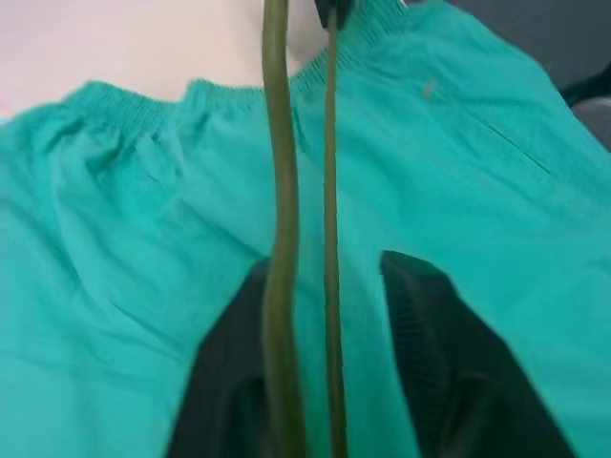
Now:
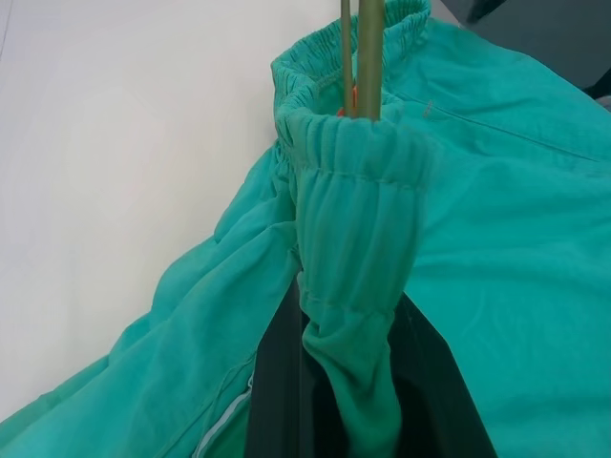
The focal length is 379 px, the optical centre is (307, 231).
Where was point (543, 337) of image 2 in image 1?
hidden
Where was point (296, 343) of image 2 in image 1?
on the gripper
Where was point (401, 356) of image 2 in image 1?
on the gripper
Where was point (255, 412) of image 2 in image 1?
on the gripper
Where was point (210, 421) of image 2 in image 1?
out of view
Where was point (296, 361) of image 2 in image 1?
on the gripper
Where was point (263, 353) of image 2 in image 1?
on the gripper
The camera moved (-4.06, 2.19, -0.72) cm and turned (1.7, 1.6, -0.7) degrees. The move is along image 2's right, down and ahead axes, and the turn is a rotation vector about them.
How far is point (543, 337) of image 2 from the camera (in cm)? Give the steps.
Same point in image 1: hidden, so can't triangulate
Estimated depth ≈ 13.1 cm
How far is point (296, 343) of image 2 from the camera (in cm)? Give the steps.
Same point in image 1: it moves with the camera, so can't triangulate
Estimated depth ≈ 6.1 cm
